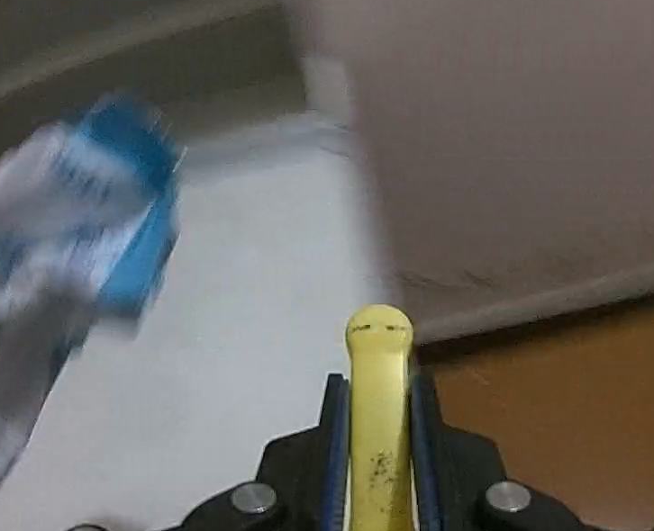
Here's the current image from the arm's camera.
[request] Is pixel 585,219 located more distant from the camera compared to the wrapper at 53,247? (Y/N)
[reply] Y
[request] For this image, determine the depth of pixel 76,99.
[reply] It's about 24.4 inches away.
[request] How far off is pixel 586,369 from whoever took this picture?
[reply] It's 37.0 inches away.
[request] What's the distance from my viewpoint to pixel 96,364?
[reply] Close to 13.1 inches.
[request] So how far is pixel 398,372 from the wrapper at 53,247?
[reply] I get 3.8 inches.
